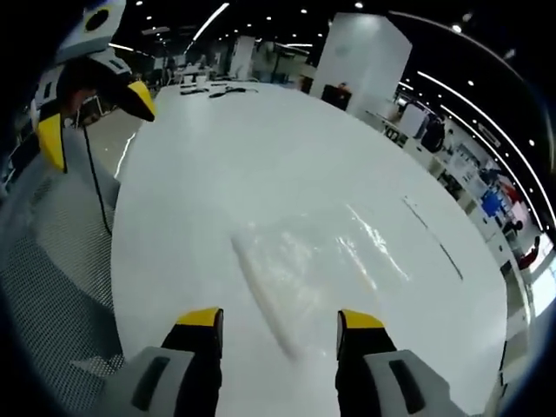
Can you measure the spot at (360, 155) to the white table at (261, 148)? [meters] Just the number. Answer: 0.327
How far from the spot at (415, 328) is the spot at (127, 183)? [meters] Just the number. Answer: 0.504
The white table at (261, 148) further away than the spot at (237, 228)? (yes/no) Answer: yes
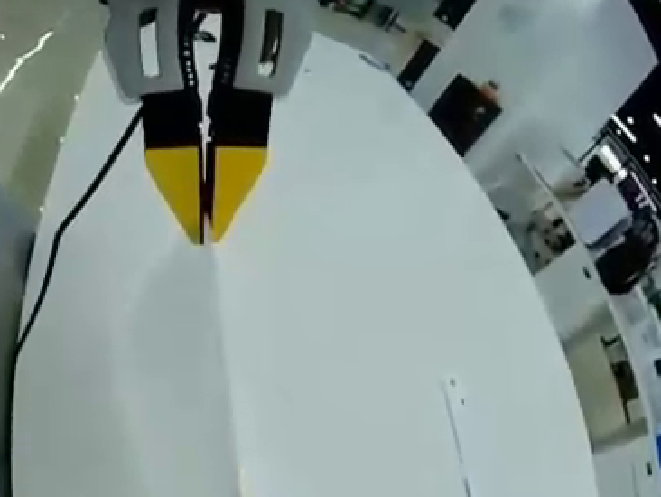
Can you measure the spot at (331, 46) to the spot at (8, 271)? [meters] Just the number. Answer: 1.575
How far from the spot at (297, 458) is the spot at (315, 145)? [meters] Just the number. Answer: 0.618
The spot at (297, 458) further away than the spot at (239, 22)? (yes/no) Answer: yes
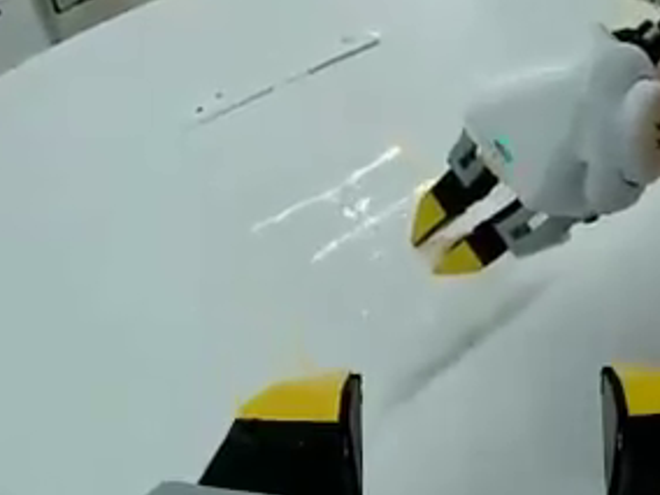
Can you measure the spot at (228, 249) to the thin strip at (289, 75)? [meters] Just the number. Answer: 0.292
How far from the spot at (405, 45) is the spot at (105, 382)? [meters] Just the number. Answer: 0.549
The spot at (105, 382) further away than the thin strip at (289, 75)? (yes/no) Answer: no
